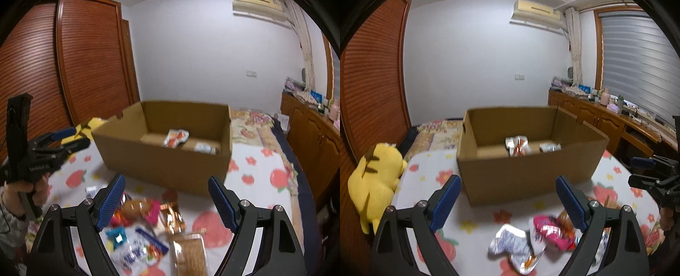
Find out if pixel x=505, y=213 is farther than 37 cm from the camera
no

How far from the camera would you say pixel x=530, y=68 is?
roughly 193.8 cm

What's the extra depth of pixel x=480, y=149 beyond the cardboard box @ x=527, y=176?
roughly 19.6 cm

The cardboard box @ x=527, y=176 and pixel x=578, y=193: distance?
roughly 12.8 cm

